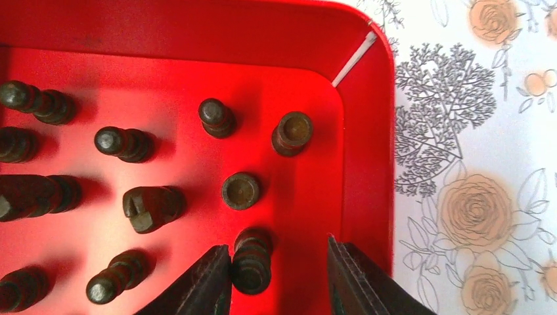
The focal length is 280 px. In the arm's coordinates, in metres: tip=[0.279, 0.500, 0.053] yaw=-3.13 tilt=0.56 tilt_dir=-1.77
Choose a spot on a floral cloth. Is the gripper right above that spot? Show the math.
Floral cloth: at (474, 46)
Spot straight below the gripper: (276, 240)
Gap right in the picture: about 0.107 m
Gap up in the picture: about 0.099 m
Picture right, in the arm's axes = (cos(yaw), sin(yaw)) = (cos(-3.13), sin(-3.13)) = (-1.000, -0.012)
Picture up, in the arm's axes = (-sin(yaw), cos(yaw)) = (0.012, -1.000)
Move = gap right * picture right + gap up * picture up = 0.107 * (-1.000, -0.012) + 0.099 * (0.012, -1.000) = (-0.106, -0.100) m
Goal = tip + move = (0.279, 0.500) + (-0.106, -0.100) = (0.173, 0.400) m
Length of the move = sqrt((-0.106)^2 + (-0.100)^2) = 0.146 m
Lined up (within 0.02 m)? 0.146 >= 0.02, so no
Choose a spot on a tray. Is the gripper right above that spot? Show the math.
Tray: at (142, 58)
Spot straight below the gripper: (276, 240)
Gap right in the picture: about -0.063 m
Gap up in the picture: about 0.086 m
Picture right, in the arm's axes = (cos(yaw), sin(yaw)) = (cos(-3.13), sin(-3.13)) = (-1.000, -0.012)
Picture up, in the arm's axes = (-sin(yaw), cos(yaw)) = (0.012, -1.000)
Move = gap right * picture right + gap up * picture up = -0.063 * (-1.000, -0.012) + 0.086 * (0.012, -1.000) = (0.064, -0.085) m
Goal = tip + move = (0.279, 0.500) + (0.064, -0.085) = (0.343, 0.415) m
Length of the move = sqrt(0.064^2 + (-0.085)^2) = 0.106 m
Lined up (within 0.02 m)? 0.106 >= 0.02, so no
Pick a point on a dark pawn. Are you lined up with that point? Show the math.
Dark pawn: at (128, 270)
Spot straight below the gripper: (276, 240)
Gap right in the picture: about -0.061 m
Gap up in the picture: about -0.008 m
Picture right, in the arm's axes = (cos(yaw), sin(yaw)) = (cos(-3.13), sin(-3.13)) = (-1.000, -0.012)
Picture up, in the arm's axes = (-sin(yaw), cos(yaw)) = (0.012, -1.000)
Move = gap right * picture right + gap up * picture up = -0.061 * (-1.000, -0.012) + (-0.008) * (0.012, -1.000) = (0.061, 0.009) m
Goal = tip + move = (0.279, 0.500) + (0.061, 0.009) = (0.340, 0.509) m
Length of the move = sqrt(0.061^2 + 0.009^2) = 0.062 m
Lined up (within 0.02 m)? 0.062 >= 0.02, so no
